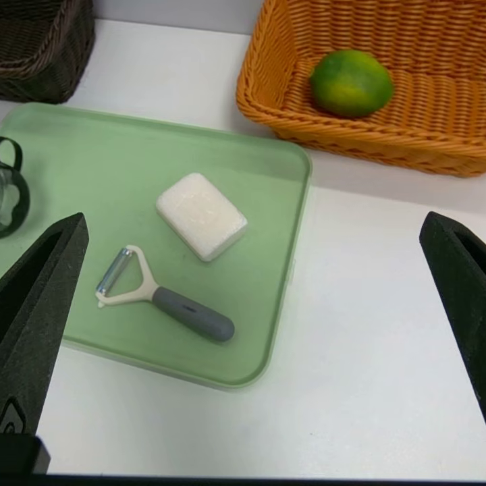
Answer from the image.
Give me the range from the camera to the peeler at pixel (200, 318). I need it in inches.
15.9 inches
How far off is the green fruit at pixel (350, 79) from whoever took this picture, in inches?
17.0 inches
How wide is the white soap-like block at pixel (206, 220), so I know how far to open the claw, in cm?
6.1 centimetres
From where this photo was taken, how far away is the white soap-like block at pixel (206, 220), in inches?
17.3 inches
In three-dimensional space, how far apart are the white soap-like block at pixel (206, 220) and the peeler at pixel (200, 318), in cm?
9.9 centimetres
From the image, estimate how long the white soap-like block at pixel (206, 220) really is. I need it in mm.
89 millimetres
